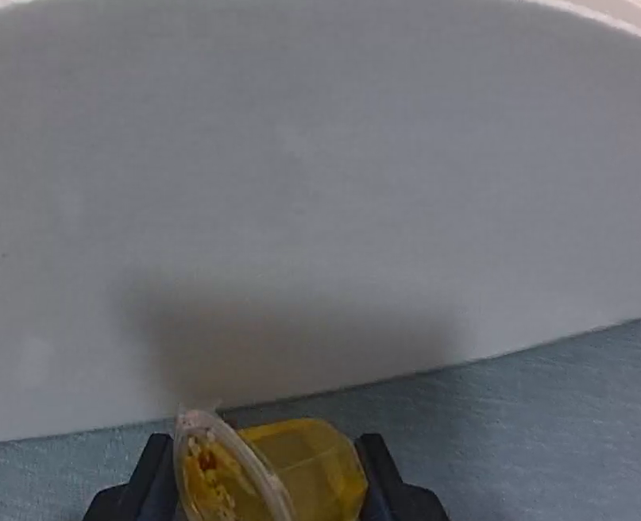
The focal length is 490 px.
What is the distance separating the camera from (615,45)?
8.1 centimetres

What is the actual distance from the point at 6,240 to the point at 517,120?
0.098 meters

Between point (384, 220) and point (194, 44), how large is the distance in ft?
0.171

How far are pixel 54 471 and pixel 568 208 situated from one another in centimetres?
15.9

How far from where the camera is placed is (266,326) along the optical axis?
0.113 m

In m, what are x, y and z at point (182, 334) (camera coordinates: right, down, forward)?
(-0.031, 0.016, 0.106)

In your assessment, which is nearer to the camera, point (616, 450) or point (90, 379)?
point (90, 379)

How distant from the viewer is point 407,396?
15.0 cm

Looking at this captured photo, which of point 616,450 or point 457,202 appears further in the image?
point 616,450

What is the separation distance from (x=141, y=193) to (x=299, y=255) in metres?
0.035

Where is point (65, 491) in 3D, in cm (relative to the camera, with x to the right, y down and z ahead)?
(-7.1, 6.4, 11.3)

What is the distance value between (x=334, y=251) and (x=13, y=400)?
0.297ft

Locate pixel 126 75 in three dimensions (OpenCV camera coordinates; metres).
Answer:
(-0.027, -0.027, 0.062)

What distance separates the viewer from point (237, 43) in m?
0.064

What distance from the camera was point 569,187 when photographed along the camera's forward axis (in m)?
0.108

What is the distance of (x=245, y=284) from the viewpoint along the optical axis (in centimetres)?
10.0

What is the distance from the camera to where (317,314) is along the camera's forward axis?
0.377 ft

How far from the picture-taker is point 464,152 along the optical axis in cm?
9.2

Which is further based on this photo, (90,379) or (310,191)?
(90,379)

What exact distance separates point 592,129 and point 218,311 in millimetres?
94

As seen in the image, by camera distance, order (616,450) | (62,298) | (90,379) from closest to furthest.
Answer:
(62,298) → (90,379) → (616,450)

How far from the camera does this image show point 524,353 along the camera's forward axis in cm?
16.9

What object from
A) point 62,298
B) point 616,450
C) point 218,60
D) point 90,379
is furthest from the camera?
point 616,450
